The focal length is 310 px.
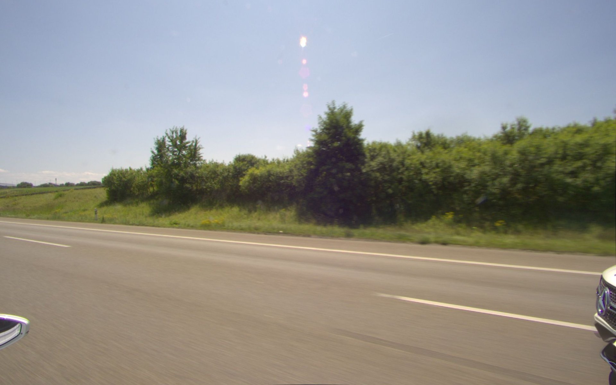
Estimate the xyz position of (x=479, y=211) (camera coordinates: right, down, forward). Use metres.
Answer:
(9.77, 0.72, 18.03)

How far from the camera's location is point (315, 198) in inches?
885

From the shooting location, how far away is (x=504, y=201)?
1851cm

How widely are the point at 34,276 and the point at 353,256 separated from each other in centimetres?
714

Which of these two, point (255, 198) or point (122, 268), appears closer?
point (122, 268)

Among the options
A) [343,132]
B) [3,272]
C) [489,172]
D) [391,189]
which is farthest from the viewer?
[343,132]

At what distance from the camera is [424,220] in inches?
709

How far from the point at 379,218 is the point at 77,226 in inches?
725

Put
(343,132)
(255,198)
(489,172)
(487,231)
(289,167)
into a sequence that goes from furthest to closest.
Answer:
(255,198), (289,167), (343,132), (489,172), (487,231)

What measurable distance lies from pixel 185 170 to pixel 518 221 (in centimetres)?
2798

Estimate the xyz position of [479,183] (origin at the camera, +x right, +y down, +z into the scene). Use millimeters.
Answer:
(9388, -791, 17294)

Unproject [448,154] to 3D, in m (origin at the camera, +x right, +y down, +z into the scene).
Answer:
(8.31, -2.51, 18.72)

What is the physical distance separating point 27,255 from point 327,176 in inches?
616

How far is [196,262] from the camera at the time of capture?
25.4 feet

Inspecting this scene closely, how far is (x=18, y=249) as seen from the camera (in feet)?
32.5

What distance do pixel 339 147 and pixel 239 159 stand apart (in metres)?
13.1

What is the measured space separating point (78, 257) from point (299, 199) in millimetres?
18277

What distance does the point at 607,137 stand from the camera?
57.3ft

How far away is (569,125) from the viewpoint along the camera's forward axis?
67.6 feet

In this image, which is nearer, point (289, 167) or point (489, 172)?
point (489, 172)

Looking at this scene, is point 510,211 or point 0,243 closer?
point 0,243

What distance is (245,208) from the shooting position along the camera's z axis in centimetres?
2623

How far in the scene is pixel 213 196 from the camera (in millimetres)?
31274
